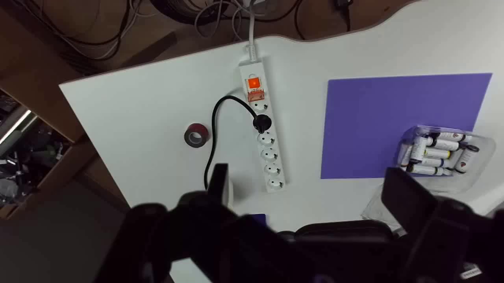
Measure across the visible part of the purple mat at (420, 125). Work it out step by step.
Physical span ≈ 33.0 cm
Endpoints: (324, 129), (475, 123)
Span in pixels = √((475 − 324)² + (129 − 123)²) = 151 px
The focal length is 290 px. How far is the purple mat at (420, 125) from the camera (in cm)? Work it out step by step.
Distance from the camera = focal length × physical span ÷ span in pixels = 290 × 33.0 ÷ 151 = 63.4 cm
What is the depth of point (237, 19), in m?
1.247
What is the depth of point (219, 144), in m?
0.694
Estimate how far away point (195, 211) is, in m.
0.109
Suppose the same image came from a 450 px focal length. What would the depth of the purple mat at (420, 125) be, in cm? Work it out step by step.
Distance from the camera = focal length × physical span ÷ span in pixels = 450 × 33.0 ÷ 151 = 98.3 cm
